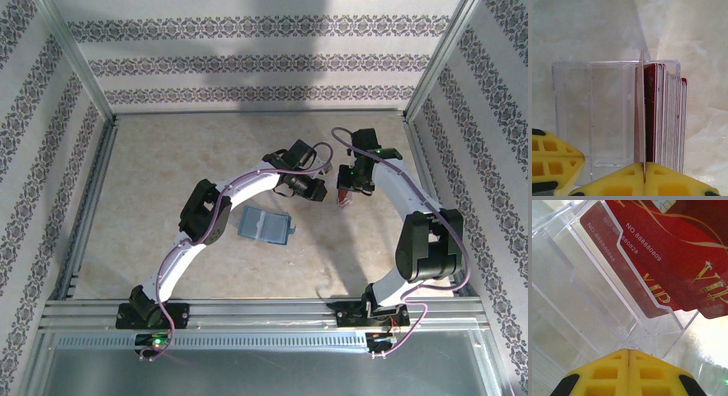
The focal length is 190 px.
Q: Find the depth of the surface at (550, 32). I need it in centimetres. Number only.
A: 20.0
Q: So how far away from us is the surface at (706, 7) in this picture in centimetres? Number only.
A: 17.2
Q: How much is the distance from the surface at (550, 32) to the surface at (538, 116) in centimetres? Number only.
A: 9.1
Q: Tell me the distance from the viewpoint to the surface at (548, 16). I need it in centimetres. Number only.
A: 19.8
